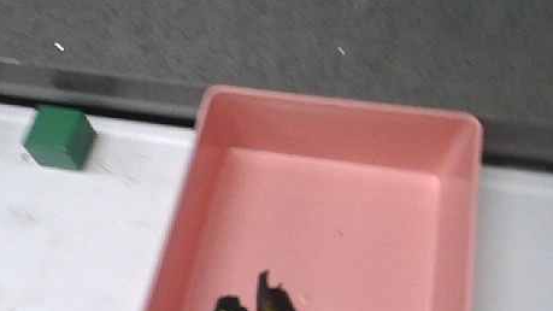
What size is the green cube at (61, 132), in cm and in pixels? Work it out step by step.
Physical size ≈ 6.5 cm
Edge pixels: (49, 165), (72, 108)
Size in pixels = √((72 - 49)² + (165 - 108)²) = 61 px
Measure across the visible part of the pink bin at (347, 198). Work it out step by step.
Physical size ≈ 23.7 cm
Edge pixels: (160, 266), (470, 289)
Size in pixels = √((470 - 160)² + (289 - 266)²) = 311 px
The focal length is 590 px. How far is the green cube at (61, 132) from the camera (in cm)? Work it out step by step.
Distance = focal length × physical size / size in pixels = 590 × 6.5 / 61 = 62.9 cm
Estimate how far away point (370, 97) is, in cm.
53.0
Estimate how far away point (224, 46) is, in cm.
56.6
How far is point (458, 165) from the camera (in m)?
0.527
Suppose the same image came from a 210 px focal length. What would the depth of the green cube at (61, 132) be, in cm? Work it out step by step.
Distance = focal length × physical size / size in pixels = 210 × 6.5 / 61 = 22.4 cm
